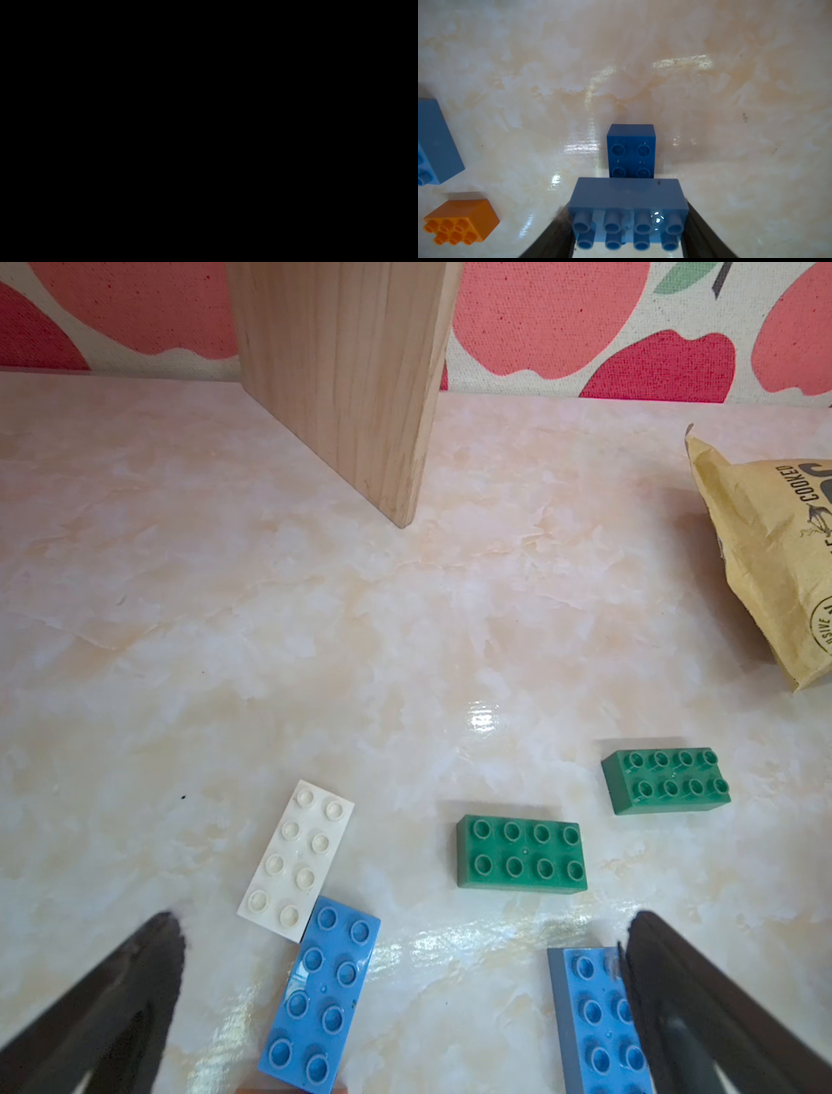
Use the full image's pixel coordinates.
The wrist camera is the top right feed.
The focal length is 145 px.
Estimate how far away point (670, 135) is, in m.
0.112
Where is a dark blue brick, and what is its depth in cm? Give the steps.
Location: (631, 151)
Opposite edges: (608, 150), (655, 151)
Size in the image = √((655 - 608)² + (151 - 150)²) = 47 px
Actual size ≈ 3.1 cm
Depth = focal length × actual size / size in the image = 145 × 3.1 / 47 = 9.6 cm
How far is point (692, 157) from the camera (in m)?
0.117
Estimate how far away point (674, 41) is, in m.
0.091
